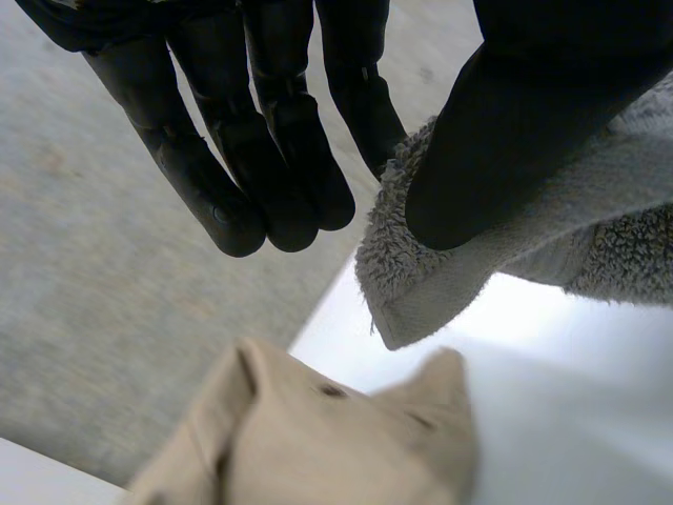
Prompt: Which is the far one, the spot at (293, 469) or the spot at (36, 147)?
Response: spot at (36, 147)

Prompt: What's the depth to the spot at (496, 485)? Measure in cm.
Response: 28.5

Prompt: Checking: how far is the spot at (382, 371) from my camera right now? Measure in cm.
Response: 48.2

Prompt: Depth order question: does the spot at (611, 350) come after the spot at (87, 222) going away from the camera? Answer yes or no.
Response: No

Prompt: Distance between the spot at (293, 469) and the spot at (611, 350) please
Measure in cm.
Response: 24.0

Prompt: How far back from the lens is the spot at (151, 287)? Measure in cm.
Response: 53.8

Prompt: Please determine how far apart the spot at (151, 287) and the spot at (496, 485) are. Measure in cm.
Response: 45.0

